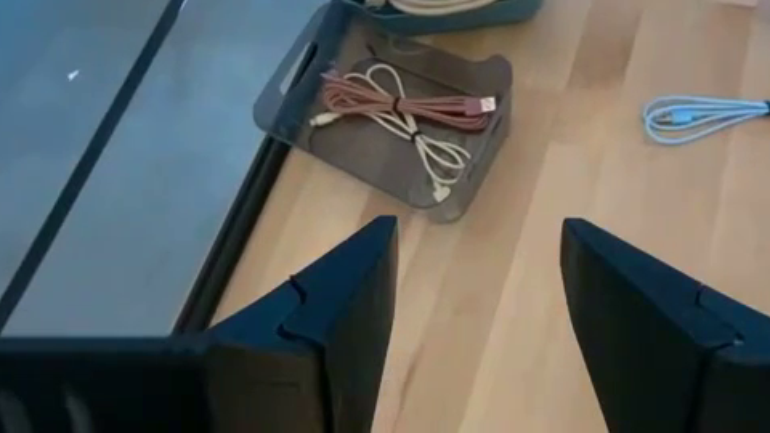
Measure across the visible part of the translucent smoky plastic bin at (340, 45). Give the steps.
Real span: about 14.8 cm
Edges: (352, 174), (420, 43)
Apparent span = sqrt((420 - 352)^2 + (174 - 43)^2) = 148 px
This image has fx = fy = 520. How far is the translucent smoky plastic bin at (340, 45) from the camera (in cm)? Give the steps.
Depth = focal length * real span / apparent span = 520 * 14.8 / 148 = 52.0 cm
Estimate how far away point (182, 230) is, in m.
1.46
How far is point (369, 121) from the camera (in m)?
0.51
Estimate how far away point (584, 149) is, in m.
0.45
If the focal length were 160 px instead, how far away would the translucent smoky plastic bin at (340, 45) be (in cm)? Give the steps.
Depth = focal length * real span / apparent span = 160 * 14.8 / 148 = 16.0 cm
